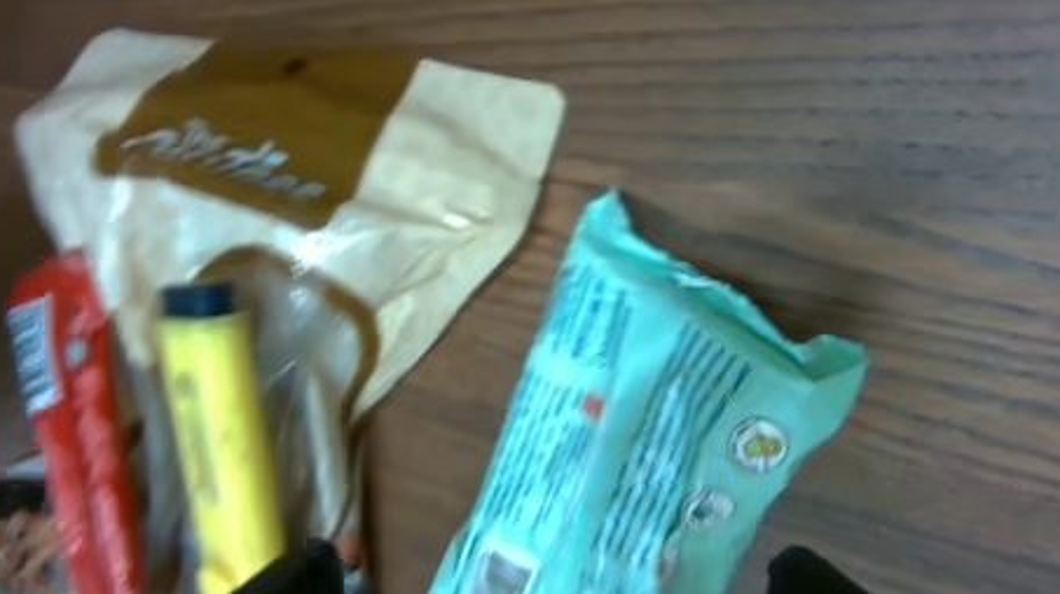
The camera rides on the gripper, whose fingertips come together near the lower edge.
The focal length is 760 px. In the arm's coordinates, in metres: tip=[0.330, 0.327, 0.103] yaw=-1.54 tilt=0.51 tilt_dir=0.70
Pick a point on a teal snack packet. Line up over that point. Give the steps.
Teal snack packet: pixel (628, 473)
Where the gripper would land: (677, 452)
Offset right in the image ≈ -0.012 m
Offset up in the image ≈ -0.007 m
Image right, in the arm's axes = (cos(yaw), sin(yaw)) = (cos(-1.54), sin(-1.54)) = (0.031, -1.000)
Image up, in the arm's axes = (-sin(yaw), cos(yaw)) = (1.000, 0.031)
Move = offset right × image right + offset up × image up = -0.012 × (0.031, -1.000) + (-0.007) × (1.000, 0.031) = (-0.007, 0.012) m
Goal = tip + move = (0.330, 0.327) + (-0.007, 0.012) = (0.323, 0.339) m
Length of the move = √((-0.007)² + 0.012²) = 0.014 m
Lined up already (within 0.02 m)? 0.014 < 0.02, so yes
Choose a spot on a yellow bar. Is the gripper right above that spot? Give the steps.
Yellow bar: pixel (221, 436)
Where the gripper would land: (677, 452)
Offset right in the image ≈ -0.111 m
Offset up in the image ≈ -0.002 m
Image right, in the arm's axes = (cos(yaw), sin(yaw)) = (cos(-1.54), sin(-1.54)) = (0.031, -1.000)
Image up, in the arm's axes = (-sin(yaw), cos(yaw)) = (1.000, 0.031)
Move = offset right × image right + offset up × image up = -0.111 × (0.031, -1.000) + (-0.002) × (1.000, 0.031) = (-0.005, 0.111) m
Goal = tip + move = (0.330, 0.327) + (-0.005, 0.111) = (0.325, 0.438) m
Length of the move = √((-0.005)² + 0.111²) = 0.111 m
Lined up (within 0.02 m)? 0.111 ≥ 0.02, so no
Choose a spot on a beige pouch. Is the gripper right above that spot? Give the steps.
Beige pouch: pixel (291, 146)
Where the gripper would land: (677, 452)
Offset right in the image ≈ -0.104 m
Offset up in the image ≈ 0.072 m
Image right, in the arm's axes = (cos(yaw), sin(yaw)) = (cos(-1.54), sin(-1.54)) = (0.031, -1.000)
Image up, in the arm's axes = (-sin(yaw), cos(yaw)) = (1.000, 0.031)
Move = offset right × image right + offset up × image up = -0.104 × (0.031, -1.000) + 0.072 × (1.000, 0.031) = (0.069, 0.106) m
Goal = tip + move = (0.330, 0.327) + (0.069, 0.106) = (0.399, 0.433) m
Length of the move = √(0.069² + 0.106²) = 0.126 m
Lined up (within 0.02 m)? 0.126 ≥ 0.02, so no
